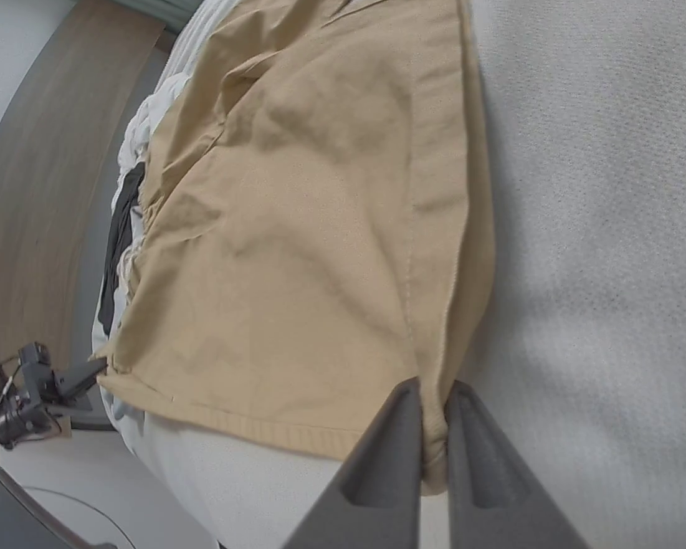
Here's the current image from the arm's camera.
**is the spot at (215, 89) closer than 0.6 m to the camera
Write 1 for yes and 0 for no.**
1

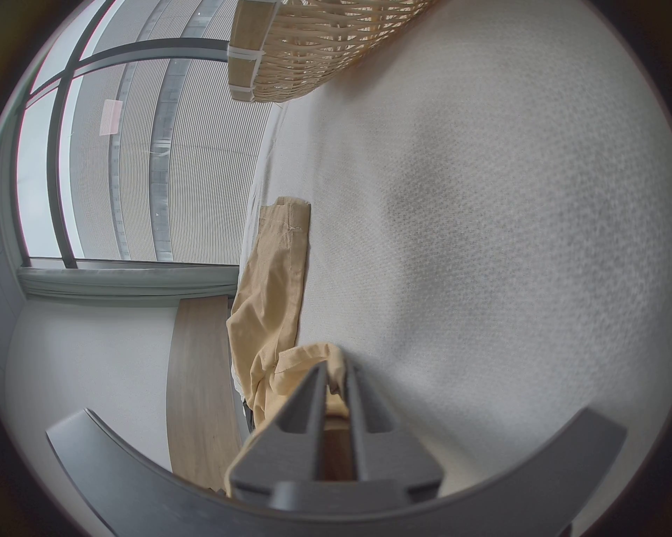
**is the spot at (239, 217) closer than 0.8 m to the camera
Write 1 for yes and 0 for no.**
0

